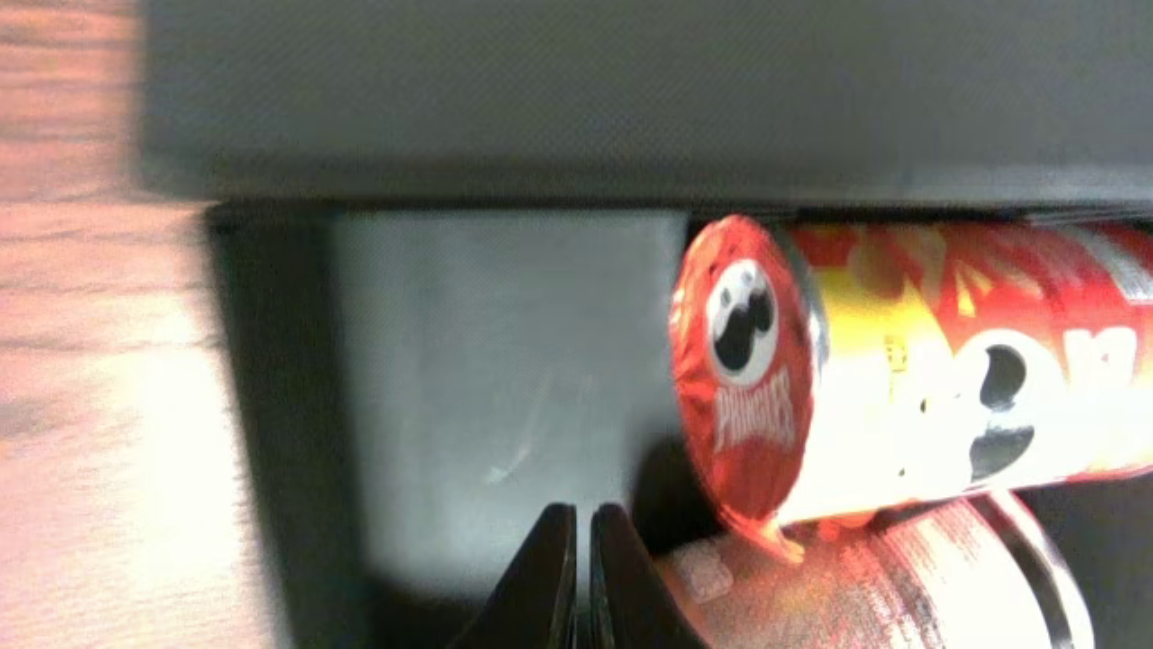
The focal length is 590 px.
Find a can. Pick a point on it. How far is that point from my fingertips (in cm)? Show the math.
Where the fingertips would meet: pixel (575, 532), depth ≈ 9.5 cm
Can: pixel (914, 359), depth ≈ 10.6 cm
Forward = object depth - fingertip depth = 10.6 - 9.5 = 1.1 cm
Right of the fingertips ≈ 6.2 cm
Down from the fingertips ≈ -2.7 cm
Total distance = sqrt(forward^2 + right^2 + down^2) = sqrt(1.1^2 + 6.2^2 + (-2.7)^2) = 6.9 cm
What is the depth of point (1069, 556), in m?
0.147
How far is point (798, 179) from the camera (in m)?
0.079
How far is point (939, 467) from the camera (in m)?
0.115
